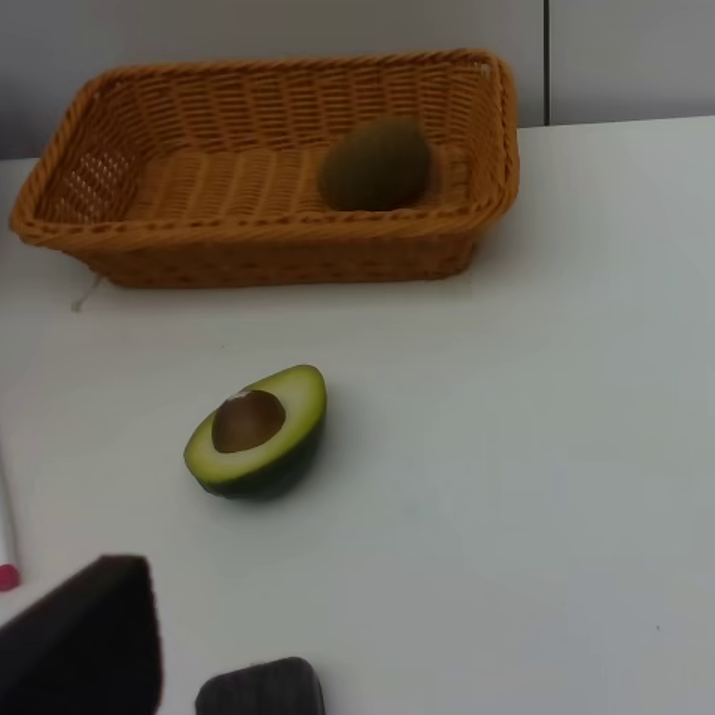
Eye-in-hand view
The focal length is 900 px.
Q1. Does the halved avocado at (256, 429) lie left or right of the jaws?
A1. left

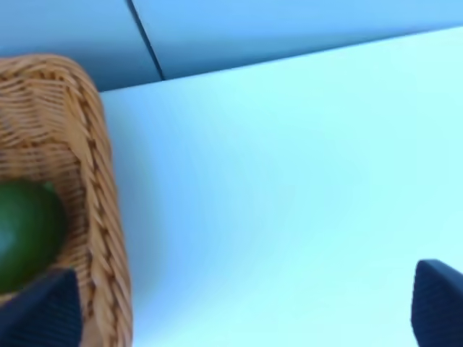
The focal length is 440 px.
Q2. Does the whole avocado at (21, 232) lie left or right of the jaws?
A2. left

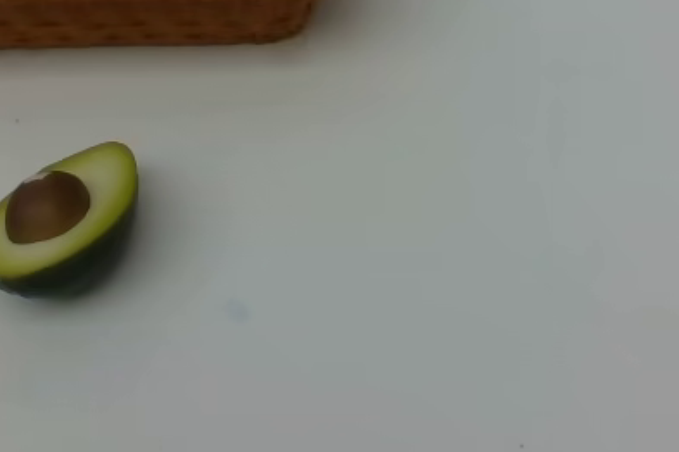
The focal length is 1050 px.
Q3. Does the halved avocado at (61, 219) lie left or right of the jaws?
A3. left

